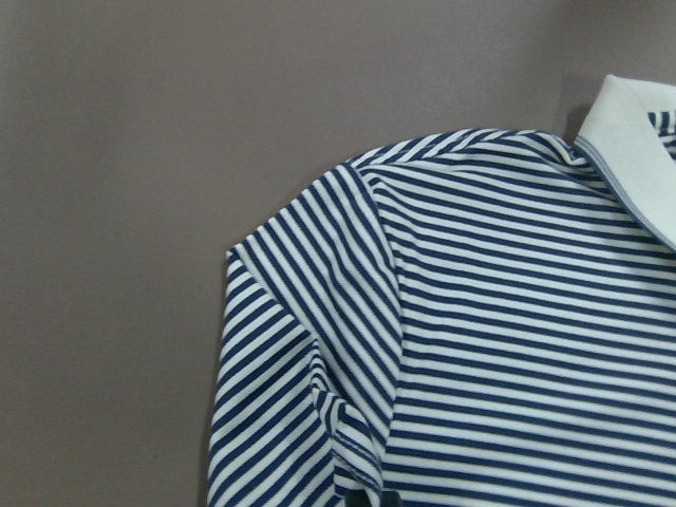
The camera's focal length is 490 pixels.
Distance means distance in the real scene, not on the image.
The distance separating pixel column 459, row 95 and pixel column 451, row 335 is roughly 4.7 in.
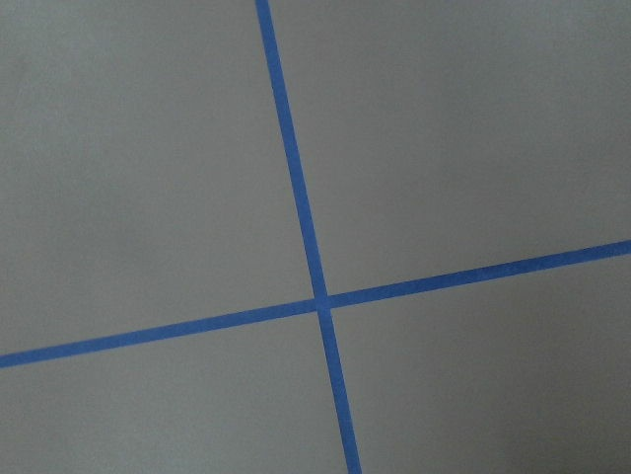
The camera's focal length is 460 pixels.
The distance separating pixel column 149, row 350 and pixel column 280, row 185 is roughly 6.4 in.
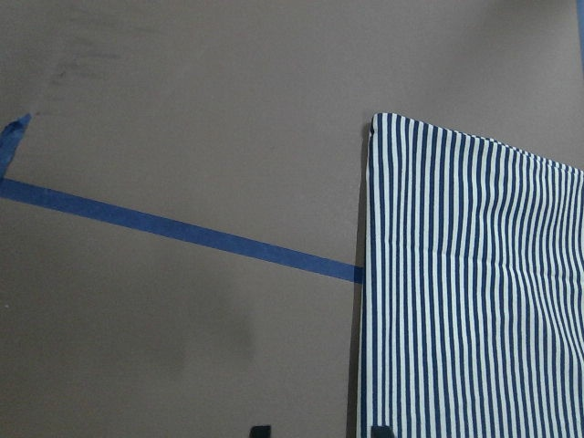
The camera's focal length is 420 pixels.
The distance separating pixel column 510, row 200 and pixel column 349, row 276 is roughly 5.5 in.
